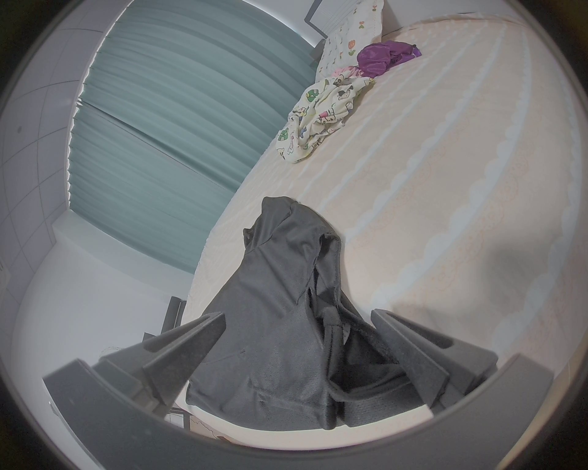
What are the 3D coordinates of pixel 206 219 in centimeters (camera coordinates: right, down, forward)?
(-105.4, -19.0, 176.7)

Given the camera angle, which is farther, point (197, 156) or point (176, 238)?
point (176, 238)

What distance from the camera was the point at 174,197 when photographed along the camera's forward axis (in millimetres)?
1500

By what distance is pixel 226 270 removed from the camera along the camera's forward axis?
467 millimetres

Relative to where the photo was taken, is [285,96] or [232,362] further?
[285,96]

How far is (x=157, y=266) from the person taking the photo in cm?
194.9

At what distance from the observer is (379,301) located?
0.370 ft

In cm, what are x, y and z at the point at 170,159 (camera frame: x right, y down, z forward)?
(-125.5, -77.0, 125.9)

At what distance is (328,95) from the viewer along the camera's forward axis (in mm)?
300

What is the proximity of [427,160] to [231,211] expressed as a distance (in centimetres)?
97.3

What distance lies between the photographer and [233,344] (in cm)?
23.9

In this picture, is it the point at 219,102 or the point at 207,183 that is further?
the point at 207,183

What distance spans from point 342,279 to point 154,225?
2332mm

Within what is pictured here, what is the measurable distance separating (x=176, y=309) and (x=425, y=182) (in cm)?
268.3

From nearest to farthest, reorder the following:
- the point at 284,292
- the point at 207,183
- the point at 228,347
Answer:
the point at 284,292, the point at 228,347, the point at 207,183

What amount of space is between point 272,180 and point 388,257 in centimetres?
47.5

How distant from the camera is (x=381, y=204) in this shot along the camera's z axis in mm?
152

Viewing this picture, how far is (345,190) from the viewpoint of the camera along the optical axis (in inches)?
8.09

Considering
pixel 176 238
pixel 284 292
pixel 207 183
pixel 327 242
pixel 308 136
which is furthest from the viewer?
pixel 176 238

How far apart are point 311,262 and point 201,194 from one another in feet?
5.922

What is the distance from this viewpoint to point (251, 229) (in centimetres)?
41.1

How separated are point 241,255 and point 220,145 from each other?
1418 mm

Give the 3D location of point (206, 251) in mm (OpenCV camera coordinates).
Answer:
(-658, 124, 1103)
